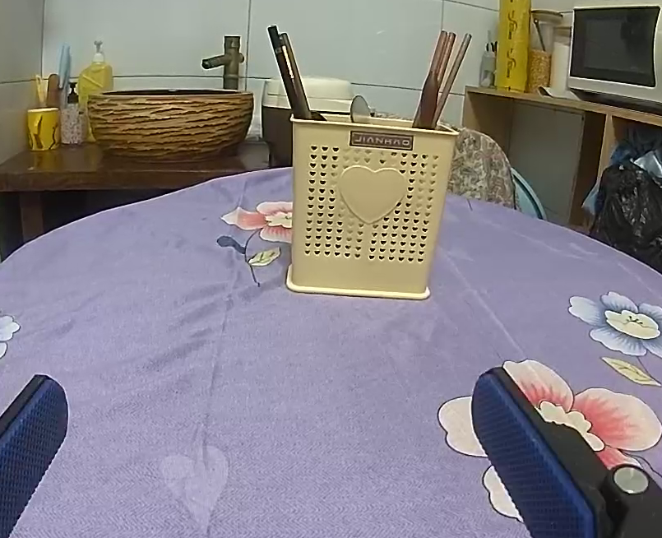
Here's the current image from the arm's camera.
### Work out how far point (369, 197) is from the camera's viewpoint. In cm, please. Format: JSON
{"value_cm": 42.4}

### Report the depth value at point (86, 193). In cm, please. Format: JSON
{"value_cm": 101.5}

### How far off is point (81, 96) from whoever took this picture, in cm? Format: JSON
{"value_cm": 115.6}

### Give me the depth of point (251, 226). In cm, please. Format: JSON
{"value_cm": 60.2}

### Estimate depth: point (59, 504). In cm, please. Format: JSON
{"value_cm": 19.8}

